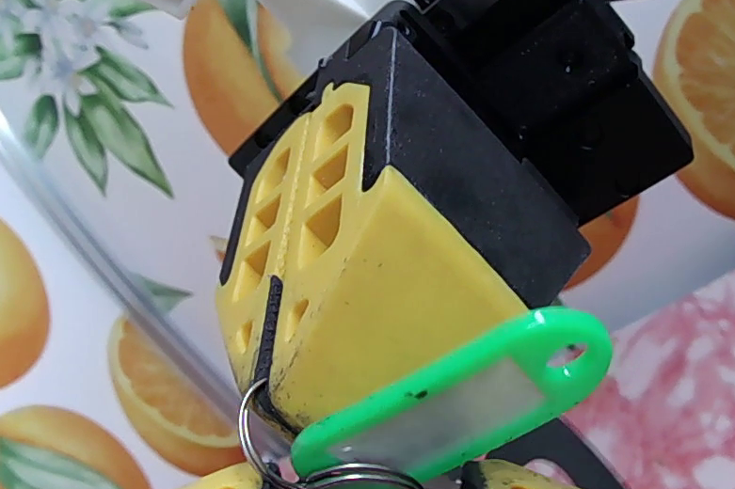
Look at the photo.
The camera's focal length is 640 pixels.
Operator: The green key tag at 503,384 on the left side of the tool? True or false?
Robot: False.
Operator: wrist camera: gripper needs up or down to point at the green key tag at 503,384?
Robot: Direction: up.
